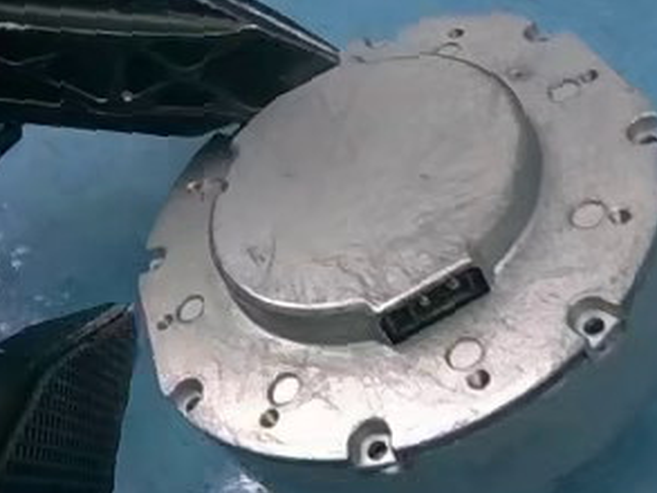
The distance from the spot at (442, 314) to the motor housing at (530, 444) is 2.2 centimetres.
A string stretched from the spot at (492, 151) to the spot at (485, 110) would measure 0.9 centimetres.
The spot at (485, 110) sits 14.1 centimetres from the camera.
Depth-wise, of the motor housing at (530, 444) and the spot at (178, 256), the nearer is the motor housing at (530, 444).
